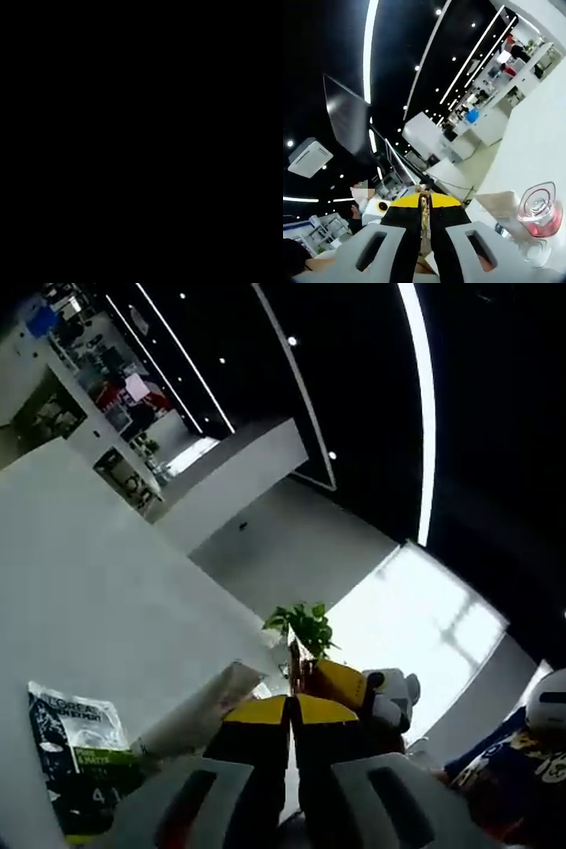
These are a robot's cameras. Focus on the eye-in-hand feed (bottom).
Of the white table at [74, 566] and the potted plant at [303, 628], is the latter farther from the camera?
yes
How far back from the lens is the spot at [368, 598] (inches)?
101.4 inches
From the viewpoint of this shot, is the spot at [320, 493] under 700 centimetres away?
yes
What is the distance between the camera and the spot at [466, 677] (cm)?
175.3 centimetres
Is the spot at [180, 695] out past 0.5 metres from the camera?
no
